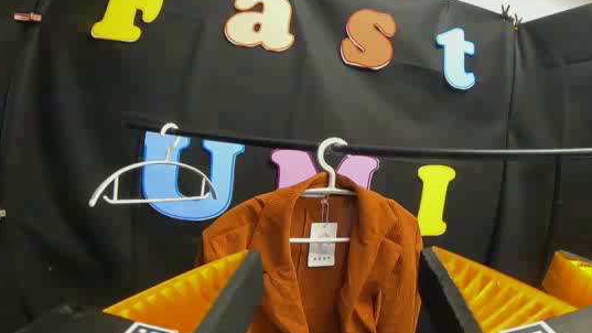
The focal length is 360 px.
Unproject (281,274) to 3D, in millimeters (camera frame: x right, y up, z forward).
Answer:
(-26, -194, 535)

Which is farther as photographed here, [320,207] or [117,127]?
[117,127]

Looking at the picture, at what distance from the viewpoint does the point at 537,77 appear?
38.80 inches

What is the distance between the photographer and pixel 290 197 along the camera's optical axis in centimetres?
53.4

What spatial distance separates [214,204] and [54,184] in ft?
1.878

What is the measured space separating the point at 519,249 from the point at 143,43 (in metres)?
1.567

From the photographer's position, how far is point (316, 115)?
3.700 ft

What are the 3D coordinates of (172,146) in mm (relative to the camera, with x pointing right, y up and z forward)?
(-375, 55, 1026)

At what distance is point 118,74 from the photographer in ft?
3.351

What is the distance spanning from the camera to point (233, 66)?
109.1cm

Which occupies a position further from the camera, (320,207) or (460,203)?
(460,203)

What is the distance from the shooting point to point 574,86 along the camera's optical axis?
0.880 metres

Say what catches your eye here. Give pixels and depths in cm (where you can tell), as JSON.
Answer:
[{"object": "rust-orange jacket", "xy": [325, 305], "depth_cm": 60.0}, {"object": "bare white hanger", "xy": [152, 184]}, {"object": "black rail", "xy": [474, 152], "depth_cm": 46.6}]

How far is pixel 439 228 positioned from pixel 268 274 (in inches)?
33.40

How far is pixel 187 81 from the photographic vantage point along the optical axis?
1062 mm

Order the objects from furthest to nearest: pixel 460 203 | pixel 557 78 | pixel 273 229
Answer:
1. pixel 460 203
2. pixel 557 78
3. pixel 273 229

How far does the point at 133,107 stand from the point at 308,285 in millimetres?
814

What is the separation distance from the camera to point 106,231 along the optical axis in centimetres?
102.6
